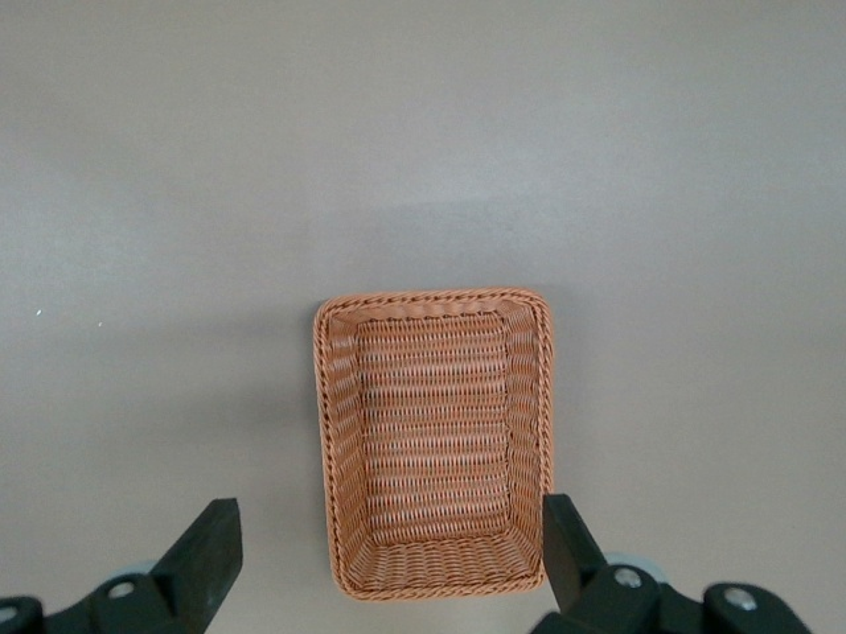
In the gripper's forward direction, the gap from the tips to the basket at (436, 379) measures 412 mm.
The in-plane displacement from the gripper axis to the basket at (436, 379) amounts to 27 mm right and 57 mm down.
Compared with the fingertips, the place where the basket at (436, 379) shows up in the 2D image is higher.
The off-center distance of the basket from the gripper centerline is 27 mm right.
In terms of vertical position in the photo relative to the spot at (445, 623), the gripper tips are further up.
